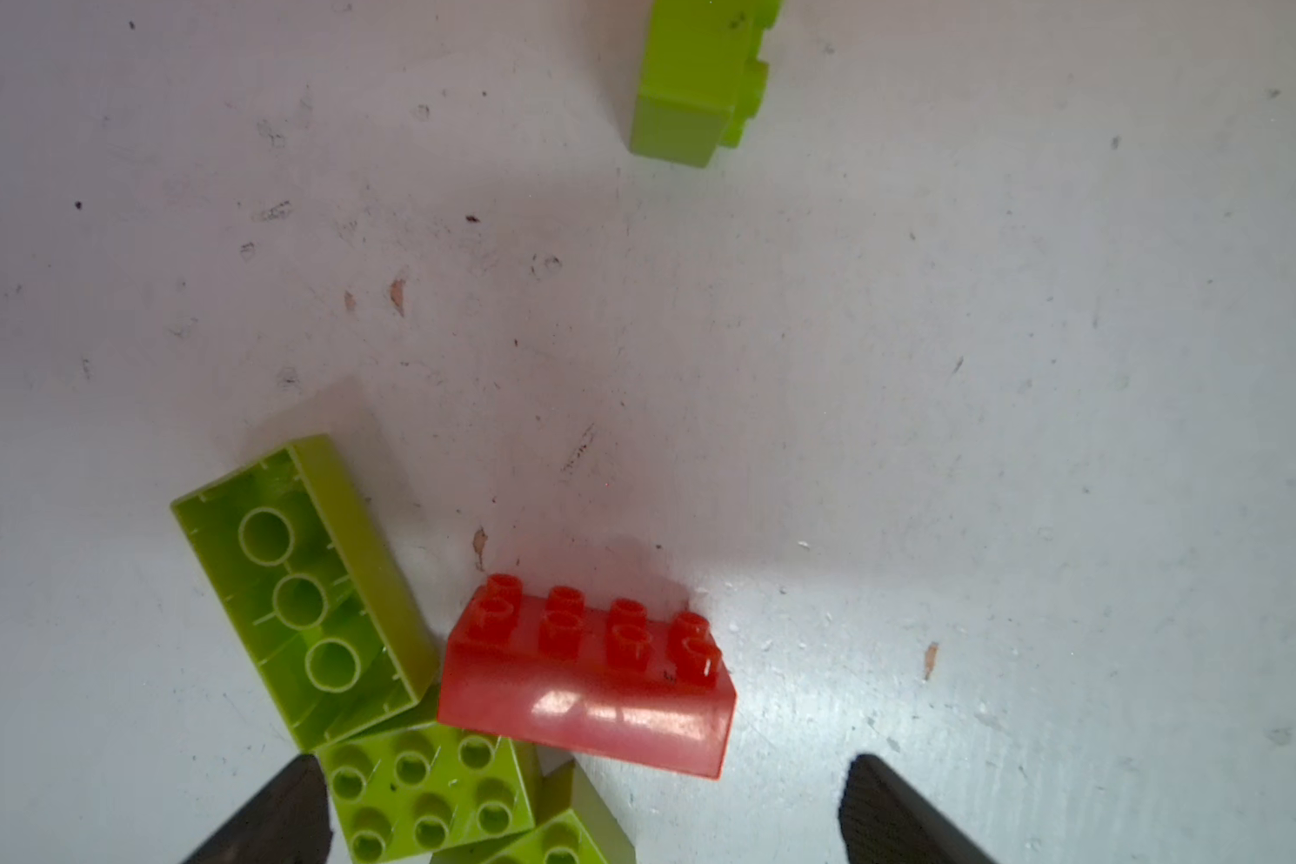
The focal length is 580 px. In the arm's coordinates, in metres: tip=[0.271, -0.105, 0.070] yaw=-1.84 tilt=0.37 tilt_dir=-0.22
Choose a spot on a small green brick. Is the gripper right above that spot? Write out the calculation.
Small green brick: at (432, 786)
Going straight down, the gripper lands at: (581, 696)
Error right in the picture ≈ -0.037 m
Error up in the picture ≈ -0.028 m
Picture right, in the arm's axes = (cos(yaw), sin(yaw)) = (cos(-1.84), sin(-1.84)) = (-0.266, -0.964)
Picture up, in the arm's axes = (-sin(yaw), cos(yaw)) = (0.964, -0.266)
Move = error right · picture right + error up · picture up = -0.037 · (-0.266, -0.964) + (-0.028) · (0.964, -0.266) = (-0.017, 0.043) m
Target = tip + move = (0.271, -0.105) + (-0.017, 0.043) = (0.254, -0.062) m
Distance to move = √((-0.017)² + 0.043²) = 0.046 m
Lined up (within 0.02 m)? 0.046 ≥ 0.02, so no
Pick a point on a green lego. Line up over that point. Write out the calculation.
Green lego: at (304, 576)
Going straight down, the gripper lands at: (581, 696)
Error right in the picture ≈ -0.063 m
Error up in the picture ≈ 0.023 m
Picture right, in the arm's axes = (cos(yaw), sin(yaw)) = (cos(-1.84), sin(-1.84)) = (-0.266, -0.964)
Picture up, in the arm's axes = (-sin(yaw), cos(yaw)) = (0.964, -0.266)
Move = error right · picture right + error up · picture up = -0.063 · (-0.266, -0.964) + 0.023 · (0.964, -0.266) = (0.039, 0.055) m
Target = tip + move = (0.271, -0.105) + (0.039, 0.055) = (0.310, -0.050) m
Distance to move = √(0.039² + 0.055²) = 0.067 m
Lined up before the move (within 0.02 m)? 0.067 ≥ 0.02, so no
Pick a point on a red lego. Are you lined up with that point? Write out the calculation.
Red lego: at (577, 678)
Going straight down, the gripper lands at: (581, 696)
Error right in the picture ≈ 0.000 m
Error up in the picture ≈ 0.004 m
Picture right, in the arm's axes = (cos(yaw), sin(yaw)) = (cos(-1.84), sin(-1.84)) = (-0.266, -0.964)
Picture up, in the arm's axes = (-sin(yaw), cos(yaw)) = (0.964, -0.266)
Move = error right · picture right + error up · picture up = 0.000 · (-0.266, -0.964) + 0.004 · (0.964, -0.266) = (0.004, -0.001) m
Target = tip + move = (0.271, -0.105) + (0.004, -0.001) = (0.275, -0.106) m
Distance to move = √(0.004² + (-0.001)²) = 0.004 m
Lined up (within 0.02 m)? 0.004 < 0.02, so yes
